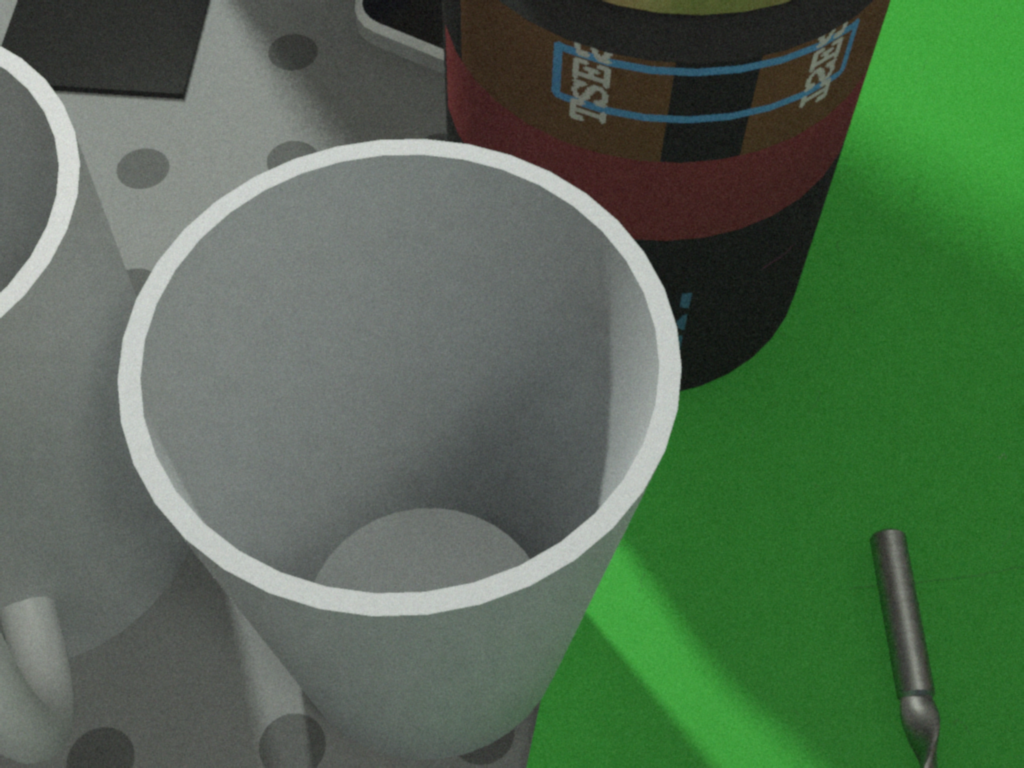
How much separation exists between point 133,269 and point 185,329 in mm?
129

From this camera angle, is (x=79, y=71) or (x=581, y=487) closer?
(x=581, y=487)

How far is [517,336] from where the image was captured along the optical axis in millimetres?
240

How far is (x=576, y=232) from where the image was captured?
0.212 metres

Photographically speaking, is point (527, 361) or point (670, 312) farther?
point (527, 361)

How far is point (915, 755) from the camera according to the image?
0.886 ft

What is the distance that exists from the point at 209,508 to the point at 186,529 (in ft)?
0.119

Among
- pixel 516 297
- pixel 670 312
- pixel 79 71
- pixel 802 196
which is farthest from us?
pixel 79 71

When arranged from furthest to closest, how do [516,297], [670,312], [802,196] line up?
[802,196]
[516,297]
[670,312]

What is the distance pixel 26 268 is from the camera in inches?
7.94

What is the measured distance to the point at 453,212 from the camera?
0.223m

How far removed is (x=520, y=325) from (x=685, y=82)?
0.159 ft

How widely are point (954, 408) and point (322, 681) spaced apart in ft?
0.527

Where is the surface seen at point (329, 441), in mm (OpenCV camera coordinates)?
(-34, 11, 262)

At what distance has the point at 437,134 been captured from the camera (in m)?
0.353

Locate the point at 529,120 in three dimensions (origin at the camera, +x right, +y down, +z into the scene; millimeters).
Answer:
(3, -45, 240)

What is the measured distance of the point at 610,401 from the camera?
22.3cm

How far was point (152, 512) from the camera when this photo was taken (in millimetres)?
268

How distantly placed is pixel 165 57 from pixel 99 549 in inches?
6.13

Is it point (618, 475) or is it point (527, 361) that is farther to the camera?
point (527, 361)

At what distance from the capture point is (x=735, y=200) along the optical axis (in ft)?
0.818

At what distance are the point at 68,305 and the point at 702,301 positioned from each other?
122 mm

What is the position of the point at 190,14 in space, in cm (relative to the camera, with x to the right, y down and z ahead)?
(-8.4, -9.7, 37.0)
